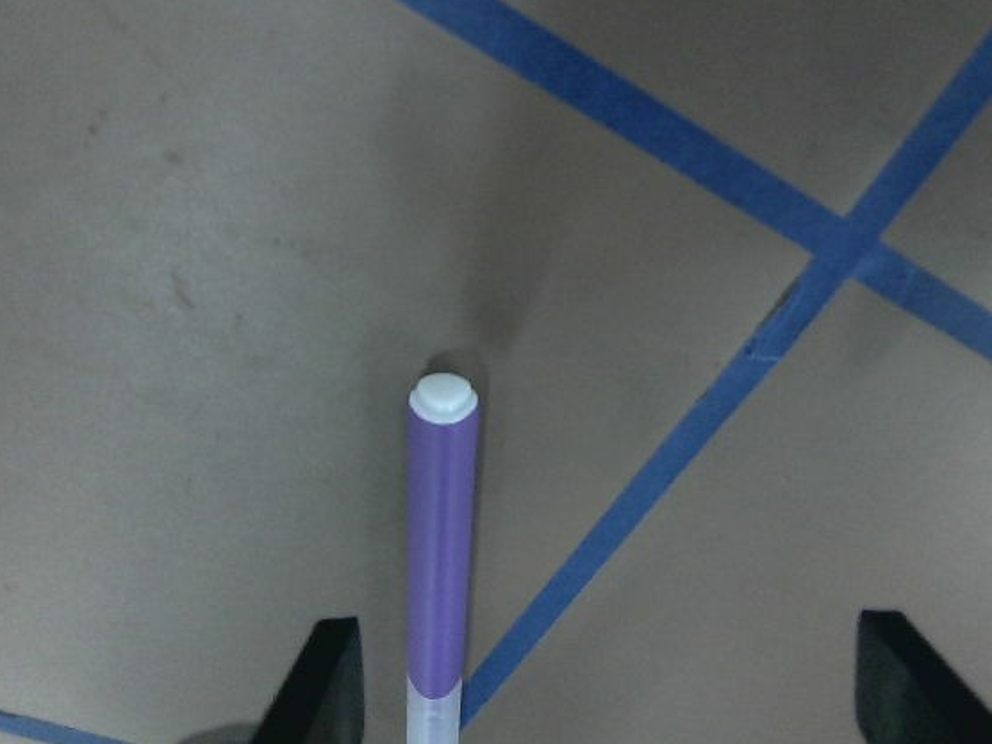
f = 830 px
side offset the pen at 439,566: Left 1.5 inches
